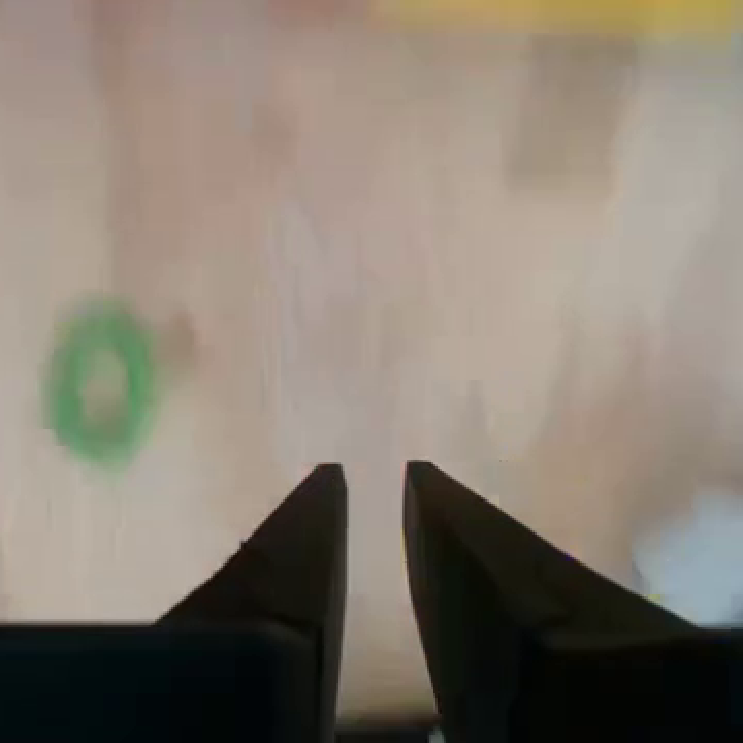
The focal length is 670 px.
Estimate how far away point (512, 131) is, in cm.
24.0
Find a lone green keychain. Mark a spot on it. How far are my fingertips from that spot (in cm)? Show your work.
Where the fingertips would meet: at (372, 491), depth ≈ 10.9 cm
Lone green keychain: at (100, 382), depth ≈ 24.6 cm
Ahead = object depth − fingertip depth = 24.6 − 10.9 = 13.7 cm
Right of the fingertips ≈ -8.7 cm
Down from the fingertips ≈ -1.7 cm
Total distance = √(ahead² + right² + down²) = √(13.7² + (-8.7)² + (-1.7)²) = 16.3 cm
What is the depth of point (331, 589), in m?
0.069
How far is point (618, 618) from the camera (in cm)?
5.9
